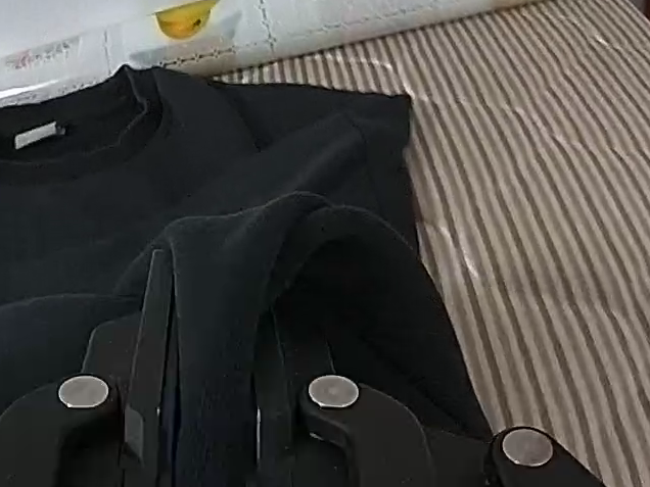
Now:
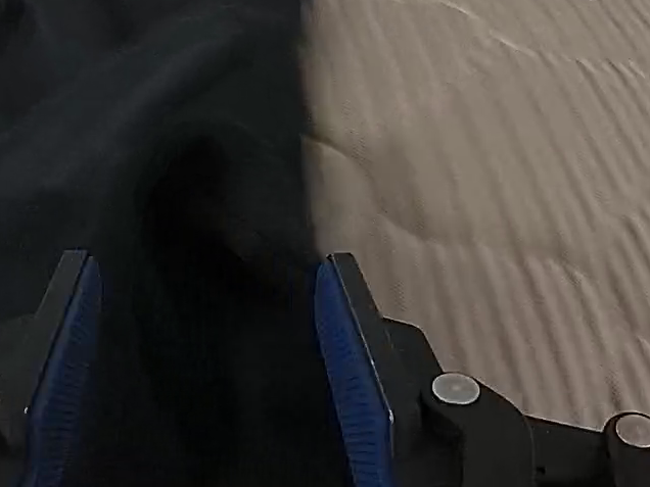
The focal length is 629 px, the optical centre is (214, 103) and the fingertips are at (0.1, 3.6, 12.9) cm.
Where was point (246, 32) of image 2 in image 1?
[362, 136]
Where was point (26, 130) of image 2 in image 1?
[179, 214]
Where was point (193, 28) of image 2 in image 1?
[319, 133]
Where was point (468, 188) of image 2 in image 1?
[537, 259]
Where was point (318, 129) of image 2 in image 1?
[427, 216]
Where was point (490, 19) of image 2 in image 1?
[549, 121]
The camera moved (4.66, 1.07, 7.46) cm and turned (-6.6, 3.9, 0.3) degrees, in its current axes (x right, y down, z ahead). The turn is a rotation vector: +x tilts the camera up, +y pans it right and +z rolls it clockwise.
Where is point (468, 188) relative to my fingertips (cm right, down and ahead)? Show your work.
Same point in image 1: (537, 259)
Lens distortion: too large to triangulate
Estimated depth ~ 22.5 cm
Right of the camera ~ 9.7 cm
Down from the camera ~ 3.2 cm
From the fingertips = (right, down, depth) - fingertips = (9.7, 3.2, 22.5) - (0.1, 3.6, 12.9) = (9.6, -0.4, 9.6) cm
Between the fingers? no
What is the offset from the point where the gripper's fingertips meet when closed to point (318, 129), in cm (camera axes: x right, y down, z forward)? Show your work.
Same point in image 1: (427, 216)
Lens distortion: too large to triangulate
Estimated depth ~ 26.1 cm
Right of the camera = (x - centre x) * depth / focal length = (318 - 214) * 26.1 / 629 = 4.3 cm
Down from the camera = (y - centre y) * depth / focal length = (129 - 103) * 26.1 / 629 = 1.1 cm
From the fingertips = (right, down, depth) - fingertips = (4.3, 1.1, 26.1) - (0.1, 3.6, 12.9) = (4.2, -2.5, 13.2) cm
Between the fingers? no
